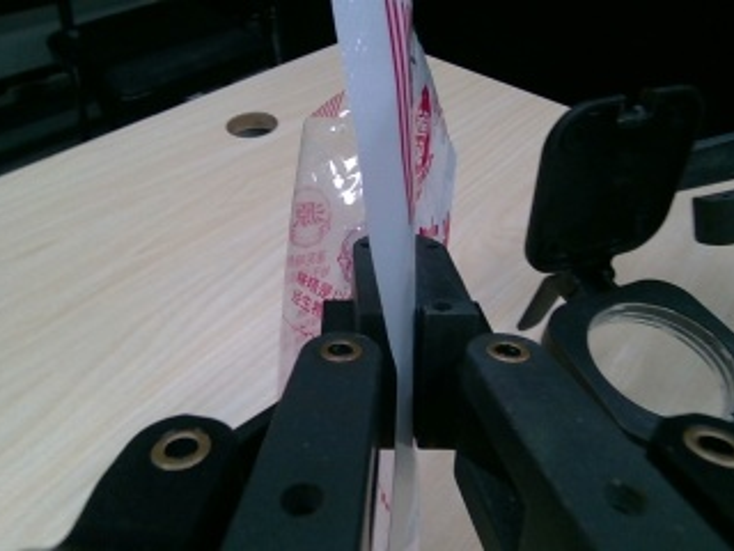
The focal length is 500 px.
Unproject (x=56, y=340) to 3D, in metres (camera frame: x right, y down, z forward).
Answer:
(-0.190, 0.040, 0.300)

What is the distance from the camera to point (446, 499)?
240 millimetres

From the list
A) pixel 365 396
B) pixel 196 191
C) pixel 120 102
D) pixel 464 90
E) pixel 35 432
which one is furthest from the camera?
pixel 120 102

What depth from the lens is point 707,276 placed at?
0.347 meters

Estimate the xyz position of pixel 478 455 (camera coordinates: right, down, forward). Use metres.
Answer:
(0.017, 0.027, 0.075)

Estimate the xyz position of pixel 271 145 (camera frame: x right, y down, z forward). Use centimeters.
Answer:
(-8.7, -11.9, 45.5)

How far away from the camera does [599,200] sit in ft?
0.680

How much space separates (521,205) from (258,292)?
219 millimetres

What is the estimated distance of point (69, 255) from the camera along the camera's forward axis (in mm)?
351

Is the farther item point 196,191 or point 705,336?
point 196,191

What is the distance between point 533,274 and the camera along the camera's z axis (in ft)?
1.134

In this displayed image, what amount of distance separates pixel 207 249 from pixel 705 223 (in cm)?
29.9

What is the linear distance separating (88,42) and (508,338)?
1269mm

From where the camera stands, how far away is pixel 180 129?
474 millimetres

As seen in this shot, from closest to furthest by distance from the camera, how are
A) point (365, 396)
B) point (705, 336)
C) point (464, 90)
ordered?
point (365, 396)
point (705, 336)
point (464, 90)

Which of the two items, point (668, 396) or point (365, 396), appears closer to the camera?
point (365, 396)

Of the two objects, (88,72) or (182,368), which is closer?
(182,368)

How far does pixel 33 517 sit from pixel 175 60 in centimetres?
100.9

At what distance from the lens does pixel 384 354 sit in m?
0.084

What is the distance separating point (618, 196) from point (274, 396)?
19.9cm

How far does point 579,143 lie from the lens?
18.6 centimetres

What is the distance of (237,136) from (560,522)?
46.5 centimetres

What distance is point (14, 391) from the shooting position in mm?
276
